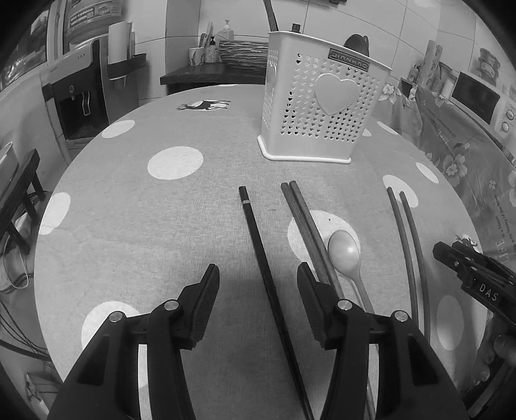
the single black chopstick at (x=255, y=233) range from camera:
16.6 cm
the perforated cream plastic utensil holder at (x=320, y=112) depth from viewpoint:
19.3 cm
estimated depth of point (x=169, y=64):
62.1 cm
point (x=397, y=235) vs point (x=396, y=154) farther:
Point (x=396, y=154)
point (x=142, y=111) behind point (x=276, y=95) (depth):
14.5 cm
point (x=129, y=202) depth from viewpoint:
17.1 cm
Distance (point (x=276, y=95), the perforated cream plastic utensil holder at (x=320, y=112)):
5.4 cm
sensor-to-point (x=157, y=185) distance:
19.0 cm
